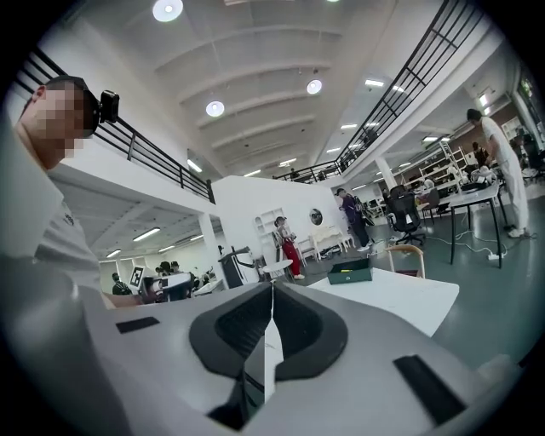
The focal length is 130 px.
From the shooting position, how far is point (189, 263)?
620.8cm

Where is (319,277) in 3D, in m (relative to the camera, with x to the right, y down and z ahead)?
(0.891, 1.130, 2.358)

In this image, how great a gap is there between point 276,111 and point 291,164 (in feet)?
13.96

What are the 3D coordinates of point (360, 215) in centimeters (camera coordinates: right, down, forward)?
(208.8, -12.8, 279.7)

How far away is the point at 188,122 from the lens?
3.43m

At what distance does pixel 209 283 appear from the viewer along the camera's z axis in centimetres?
263.1

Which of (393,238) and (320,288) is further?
(393,238)

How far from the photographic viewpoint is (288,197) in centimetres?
392.2

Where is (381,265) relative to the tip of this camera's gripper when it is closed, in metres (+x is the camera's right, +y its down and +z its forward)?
(1.787, 0.696, 1.606)

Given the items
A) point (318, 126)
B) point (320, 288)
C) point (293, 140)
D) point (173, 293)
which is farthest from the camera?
point (293, 140)

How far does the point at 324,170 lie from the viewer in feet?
19.02

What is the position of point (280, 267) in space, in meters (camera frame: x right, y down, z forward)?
(0.081, 0.667, 1.739)

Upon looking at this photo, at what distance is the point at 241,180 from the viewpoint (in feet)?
13.12

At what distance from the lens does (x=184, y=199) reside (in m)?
2.44

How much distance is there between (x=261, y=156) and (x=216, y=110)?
456.9 cm

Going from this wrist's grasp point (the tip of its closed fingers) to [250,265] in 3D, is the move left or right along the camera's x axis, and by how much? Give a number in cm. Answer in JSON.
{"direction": "left", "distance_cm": 52.1}

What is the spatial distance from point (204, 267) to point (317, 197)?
21.384ft

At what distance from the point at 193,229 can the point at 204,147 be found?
11.380 ft

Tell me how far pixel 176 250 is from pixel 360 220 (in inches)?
338.62

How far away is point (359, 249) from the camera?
2.81m

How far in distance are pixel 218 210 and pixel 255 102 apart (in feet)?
14.16

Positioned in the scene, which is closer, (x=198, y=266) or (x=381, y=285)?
(x=381, y=285)

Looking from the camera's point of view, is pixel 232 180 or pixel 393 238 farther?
pixel 232 180

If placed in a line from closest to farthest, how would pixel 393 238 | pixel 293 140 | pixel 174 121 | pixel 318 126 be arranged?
pixel 393 238 → pixel 174 121 → pixel 318 126 → pixel 293 140

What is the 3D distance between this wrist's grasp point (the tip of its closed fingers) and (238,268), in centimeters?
275.8

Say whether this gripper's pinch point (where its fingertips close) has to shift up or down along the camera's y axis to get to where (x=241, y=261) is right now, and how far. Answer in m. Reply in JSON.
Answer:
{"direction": "down", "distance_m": 0.838}

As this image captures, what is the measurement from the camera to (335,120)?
4.35 meters
